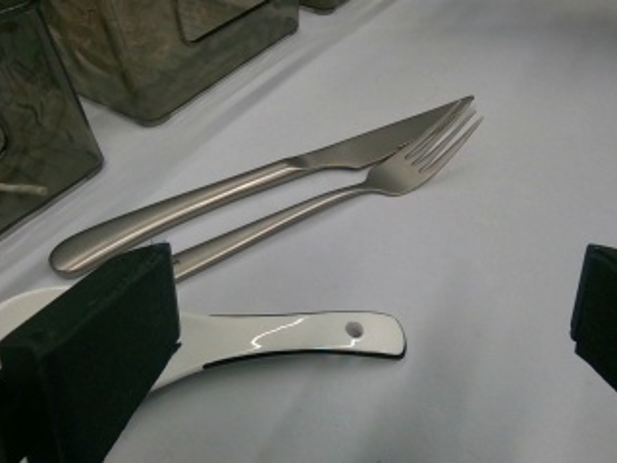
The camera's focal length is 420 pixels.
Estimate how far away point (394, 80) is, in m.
0.272
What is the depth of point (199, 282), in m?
0.164
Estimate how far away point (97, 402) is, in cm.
6.5
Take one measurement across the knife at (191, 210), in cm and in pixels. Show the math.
Actual size ≈ 20.7 cm
Endpoints: (50, 264), (443, 115)
Size in the image = √((443 − 50)² + (264 − 115)²) = 420 px
